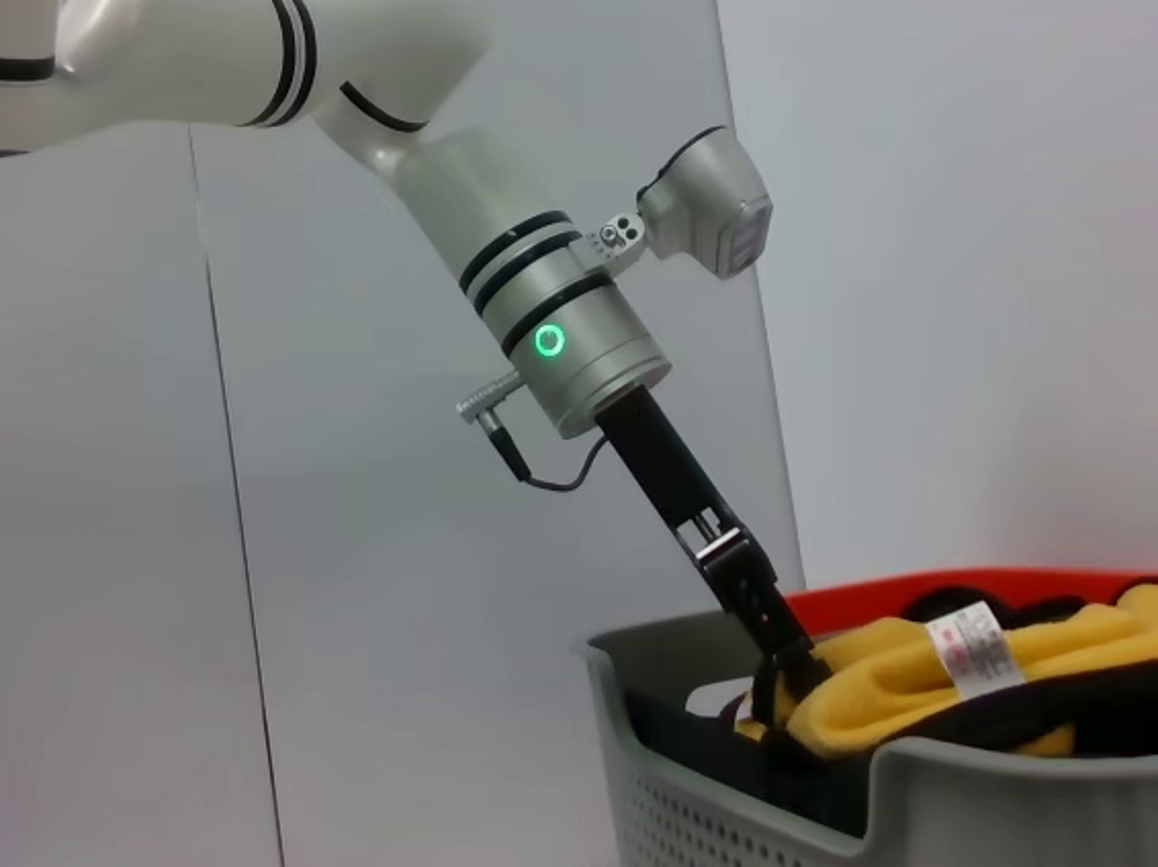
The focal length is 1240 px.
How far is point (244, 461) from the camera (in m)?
0.784
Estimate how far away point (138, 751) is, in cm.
74.1
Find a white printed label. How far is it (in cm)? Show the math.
Position in the image: (972, 649)
Opposite edges: (944, 666), (1006, 639)
Span in pixels = sqrt((1006 - 944)^2 + (666 - 639)^2) = 68 px
Real span ≈ 2.4 cm
Distance from the camera = focal length * real span / span in pixels = 1240 * 2.4 / 68 = 43.8 cm
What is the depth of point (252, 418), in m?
0.789
